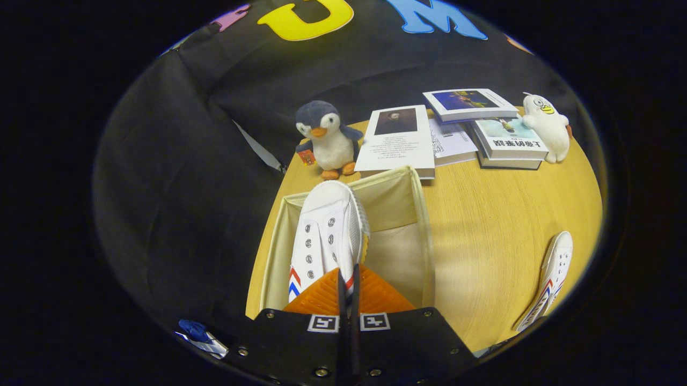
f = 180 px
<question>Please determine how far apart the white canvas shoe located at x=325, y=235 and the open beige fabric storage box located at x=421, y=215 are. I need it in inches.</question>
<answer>Around 3.9 in.</answer>
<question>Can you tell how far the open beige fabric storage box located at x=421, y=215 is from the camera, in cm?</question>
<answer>Around 16.9 cm.</answer>
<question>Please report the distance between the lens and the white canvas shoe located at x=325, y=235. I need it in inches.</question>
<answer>Around 6.0 in.</answer>
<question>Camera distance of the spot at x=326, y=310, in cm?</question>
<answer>Around 7.8 cm.</answer>
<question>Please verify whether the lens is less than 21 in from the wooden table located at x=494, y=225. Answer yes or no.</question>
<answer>Yes.</answer>
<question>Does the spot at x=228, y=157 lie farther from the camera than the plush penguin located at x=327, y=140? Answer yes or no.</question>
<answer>Yes.</answer>
